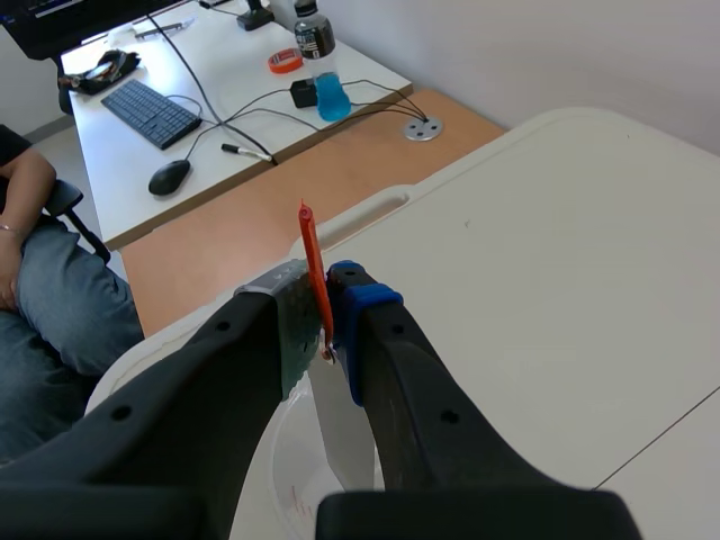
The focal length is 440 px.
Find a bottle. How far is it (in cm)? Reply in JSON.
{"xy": [313, 34], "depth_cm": 77.4}
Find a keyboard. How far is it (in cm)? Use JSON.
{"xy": [155, 117], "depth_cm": 104.5}
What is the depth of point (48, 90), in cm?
246.6
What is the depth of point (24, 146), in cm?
104.0
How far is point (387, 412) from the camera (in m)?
0.081
